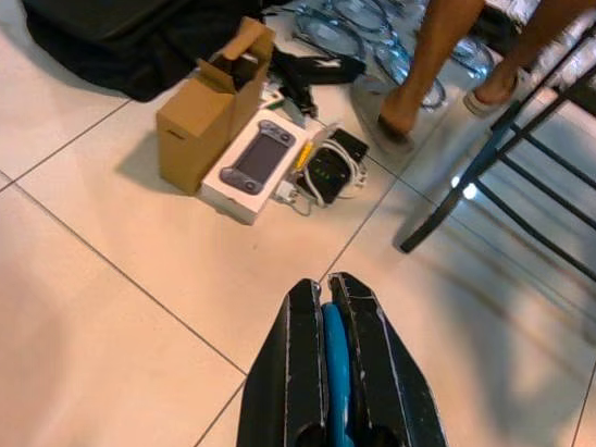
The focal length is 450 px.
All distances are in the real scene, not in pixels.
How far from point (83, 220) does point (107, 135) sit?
7.53 inches

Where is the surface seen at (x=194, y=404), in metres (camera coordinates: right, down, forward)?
(-0.170, 0.296, 0.714)

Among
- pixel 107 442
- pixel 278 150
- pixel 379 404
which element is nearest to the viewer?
pixel 379 404

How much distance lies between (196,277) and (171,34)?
1.603ft

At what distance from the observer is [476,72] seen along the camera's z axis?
1255 mm

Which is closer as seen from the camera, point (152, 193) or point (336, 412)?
point (336, 412)

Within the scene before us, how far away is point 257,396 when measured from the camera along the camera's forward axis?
64mm

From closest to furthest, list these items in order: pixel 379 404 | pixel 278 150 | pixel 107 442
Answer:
pixel 379 404, pixel 107 442, pixel 278 150

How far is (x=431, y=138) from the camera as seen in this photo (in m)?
1.109

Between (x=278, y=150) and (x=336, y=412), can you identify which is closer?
(x=336, y=412)

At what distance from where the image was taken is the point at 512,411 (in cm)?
84.1

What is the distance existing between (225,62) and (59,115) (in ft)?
1.262

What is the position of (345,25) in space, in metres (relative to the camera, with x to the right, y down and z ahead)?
(0.126, -0.530, 1.195)

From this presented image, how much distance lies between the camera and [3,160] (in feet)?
2.679

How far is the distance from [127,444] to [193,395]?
11.7 cm

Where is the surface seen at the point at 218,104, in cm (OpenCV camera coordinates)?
(-13.8, -20.4, 76.5)

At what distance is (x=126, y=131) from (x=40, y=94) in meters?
0.185

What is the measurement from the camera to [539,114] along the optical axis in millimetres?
847

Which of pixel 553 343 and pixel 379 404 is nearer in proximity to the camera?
pixel 379 404

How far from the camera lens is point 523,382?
867 millimetres

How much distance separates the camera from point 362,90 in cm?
111.5

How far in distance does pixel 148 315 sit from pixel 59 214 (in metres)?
0.251

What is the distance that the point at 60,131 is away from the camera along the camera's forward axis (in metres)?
0.868
